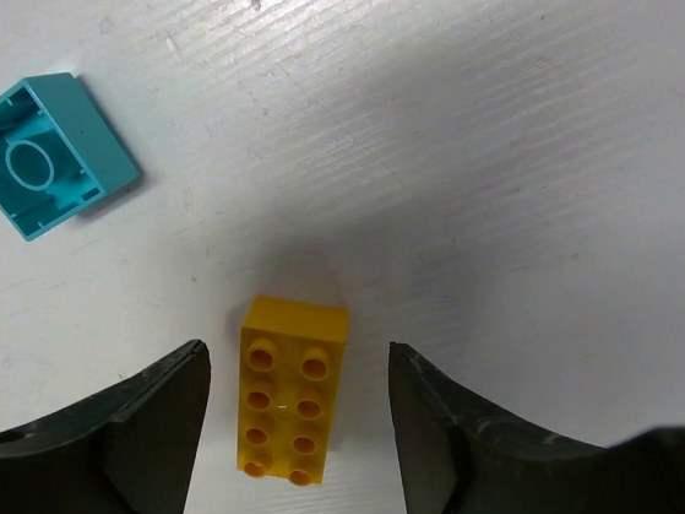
To make the teal brick at [42, 150]'s bounding box enclose the yellow eight-stud brick at [291, 393] as well, do you extend it on the right or left side?
A. right
B. left
A
Suppose this photo were printed on window glass so it reads correctly from indoors. Seen from outdoors, is the yellow eight-stud brick at [291, 393] to the right or left of the teal brick at [42, 150]?
A. left
B. right
A
Turn the image a quarter turn anticlockwise: which of the yellow eight-stud brick at [291, 393] or the teal brick at [42, 150] is then nearer the left-hand edge?
A. the teal brick
B. the yellow eight-stud brick
A
